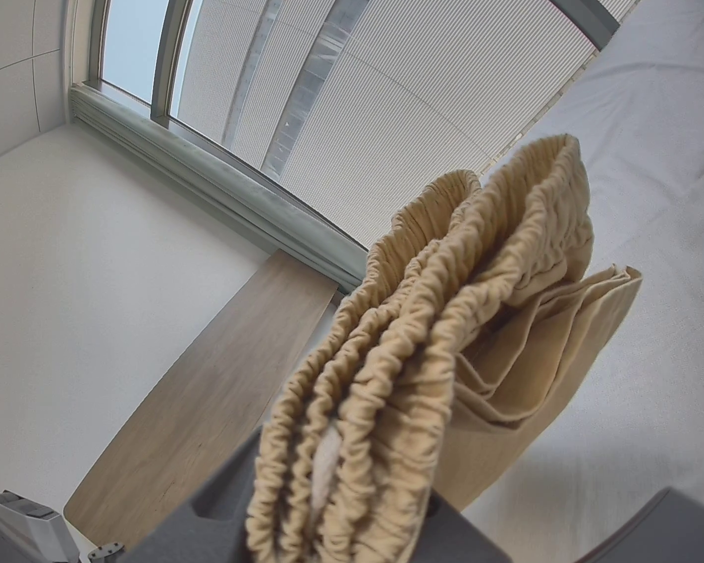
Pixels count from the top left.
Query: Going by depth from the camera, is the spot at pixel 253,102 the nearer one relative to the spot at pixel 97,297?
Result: Nope.
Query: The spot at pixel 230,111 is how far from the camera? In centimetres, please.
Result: 110.7 cm.
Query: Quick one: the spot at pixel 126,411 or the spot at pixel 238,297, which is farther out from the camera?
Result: The spot at pixel 238,297.
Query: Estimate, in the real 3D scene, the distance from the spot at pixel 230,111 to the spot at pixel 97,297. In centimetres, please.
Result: 112.6 cm.
